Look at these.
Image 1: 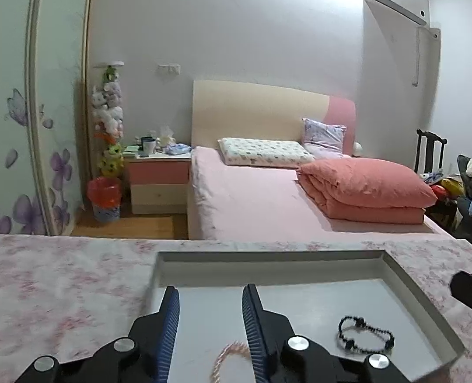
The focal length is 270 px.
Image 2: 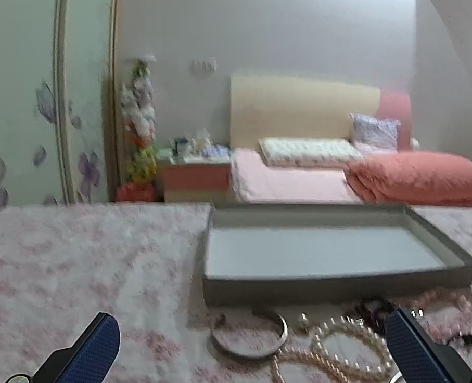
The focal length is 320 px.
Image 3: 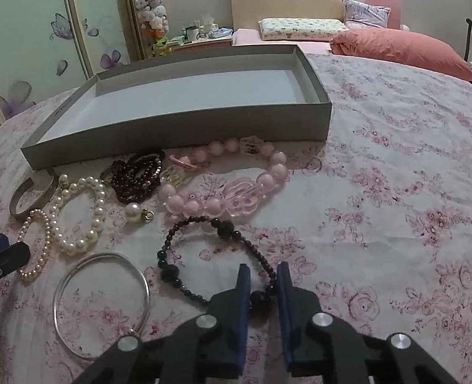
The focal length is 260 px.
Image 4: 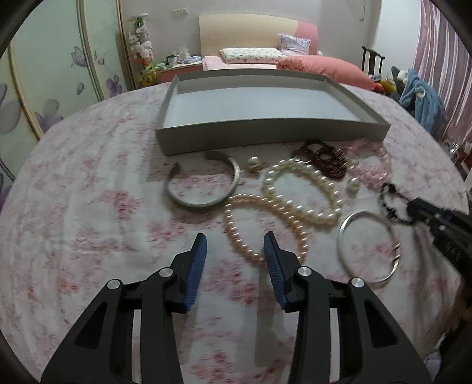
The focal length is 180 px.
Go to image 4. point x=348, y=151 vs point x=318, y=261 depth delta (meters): 0.07
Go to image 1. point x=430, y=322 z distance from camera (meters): 0.24
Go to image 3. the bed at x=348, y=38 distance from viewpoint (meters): 1.02
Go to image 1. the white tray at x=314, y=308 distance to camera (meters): 0.28
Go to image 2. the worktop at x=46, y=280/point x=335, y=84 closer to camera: worktop at x=46, y=280
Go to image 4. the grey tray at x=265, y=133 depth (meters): 0.18
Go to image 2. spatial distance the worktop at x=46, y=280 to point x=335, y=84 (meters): 2.38
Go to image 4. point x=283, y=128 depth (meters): 0.18
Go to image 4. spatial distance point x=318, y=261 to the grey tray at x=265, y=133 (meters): 0.13
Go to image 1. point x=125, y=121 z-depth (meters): 2.03
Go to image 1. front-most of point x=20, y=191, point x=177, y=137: point x=20, y=191
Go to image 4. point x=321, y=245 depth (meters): 0.12
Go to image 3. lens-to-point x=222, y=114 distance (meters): 0.19
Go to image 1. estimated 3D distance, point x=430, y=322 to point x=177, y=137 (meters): 2.14
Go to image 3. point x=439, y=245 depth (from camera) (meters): 0.12
